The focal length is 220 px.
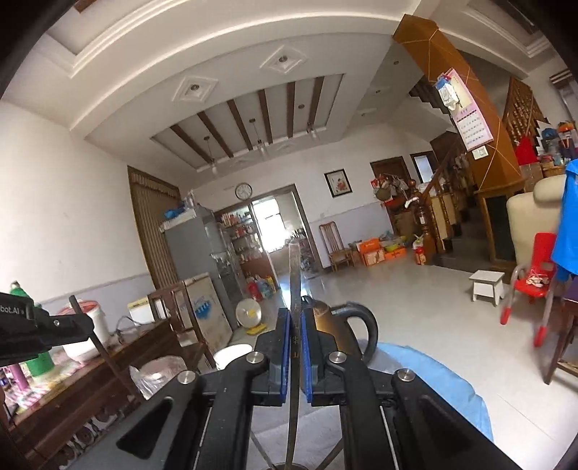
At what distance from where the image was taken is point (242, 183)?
14.747ft

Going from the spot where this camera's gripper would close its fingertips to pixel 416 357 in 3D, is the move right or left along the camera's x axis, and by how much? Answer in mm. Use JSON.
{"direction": "right", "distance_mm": 291}

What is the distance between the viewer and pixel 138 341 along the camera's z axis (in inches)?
25.15

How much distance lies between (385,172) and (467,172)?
7.423 ft

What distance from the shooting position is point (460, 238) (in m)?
2.298

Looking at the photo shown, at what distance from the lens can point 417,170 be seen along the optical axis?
456.9 cm

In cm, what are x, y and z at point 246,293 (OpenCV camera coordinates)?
(-81.9, 67.9, 383.7)

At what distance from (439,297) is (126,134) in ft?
12.197

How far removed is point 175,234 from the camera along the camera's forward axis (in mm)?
2773

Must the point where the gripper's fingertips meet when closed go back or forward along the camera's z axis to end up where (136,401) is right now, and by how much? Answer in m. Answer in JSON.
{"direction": "forward", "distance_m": 0.357}

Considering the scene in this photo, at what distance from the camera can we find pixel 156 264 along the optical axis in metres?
2.428

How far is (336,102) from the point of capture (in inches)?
110.61

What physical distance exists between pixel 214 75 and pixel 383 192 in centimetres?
413.0

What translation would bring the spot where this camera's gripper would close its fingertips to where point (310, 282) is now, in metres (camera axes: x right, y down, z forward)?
(0.348, 0.495, 4.251)

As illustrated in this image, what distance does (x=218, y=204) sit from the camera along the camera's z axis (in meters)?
4.512

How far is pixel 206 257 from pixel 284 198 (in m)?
2.472

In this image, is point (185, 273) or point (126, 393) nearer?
point (126, 393)

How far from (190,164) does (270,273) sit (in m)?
2.677

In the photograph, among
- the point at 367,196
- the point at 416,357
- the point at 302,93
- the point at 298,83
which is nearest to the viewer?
the point at 416,357

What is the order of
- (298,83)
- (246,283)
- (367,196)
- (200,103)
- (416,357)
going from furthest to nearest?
(367,196) → (246,283) → (298,83) → (200,103) → (416,357)

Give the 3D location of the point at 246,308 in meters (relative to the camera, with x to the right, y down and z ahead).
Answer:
(-0.549, 0.632, 2.570)

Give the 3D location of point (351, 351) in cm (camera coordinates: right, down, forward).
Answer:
(12.3, 20.1, 42.4)

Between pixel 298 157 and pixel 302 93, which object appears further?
pixel 298 157

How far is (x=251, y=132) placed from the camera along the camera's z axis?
3.173 m

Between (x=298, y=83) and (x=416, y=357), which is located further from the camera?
(x=298, y=83)

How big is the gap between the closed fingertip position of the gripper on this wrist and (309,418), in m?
0.385

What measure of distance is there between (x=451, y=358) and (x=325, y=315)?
114.4 cm
